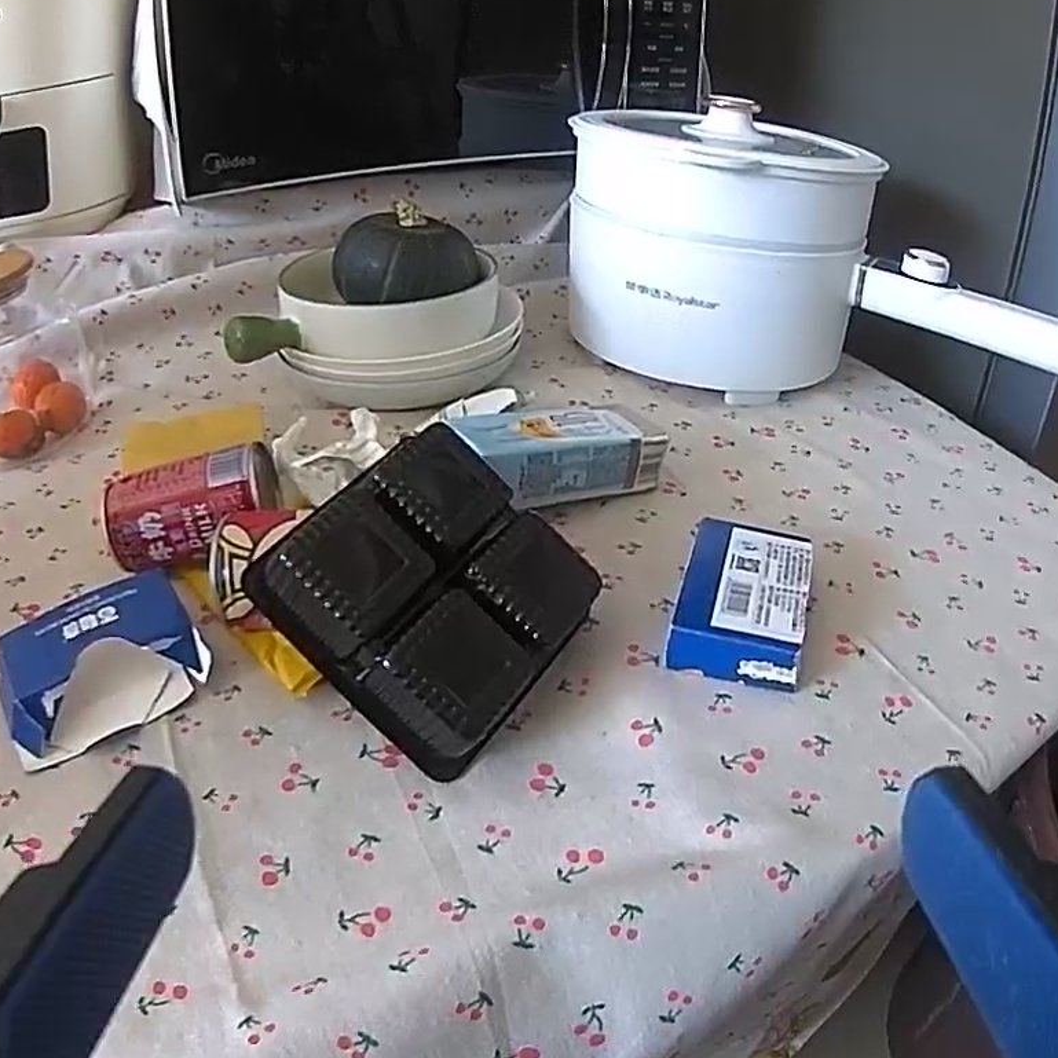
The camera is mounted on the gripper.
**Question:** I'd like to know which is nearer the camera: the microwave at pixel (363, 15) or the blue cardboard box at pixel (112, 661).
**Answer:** the blue cardboard box

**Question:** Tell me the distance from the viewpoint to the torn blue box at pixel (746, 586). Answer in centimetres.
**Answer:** approx. 36.8 centimetres

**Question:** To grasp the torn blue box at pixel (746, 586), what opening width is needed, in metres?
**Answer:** approx. 0.056 metres

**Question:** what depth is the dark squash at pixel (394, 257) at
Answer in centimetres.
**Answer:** approx. 51.8 centimetres

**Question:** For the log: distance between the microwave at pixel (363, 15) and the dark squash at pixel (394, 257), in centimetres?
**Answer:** approx. 21.5 centimetres

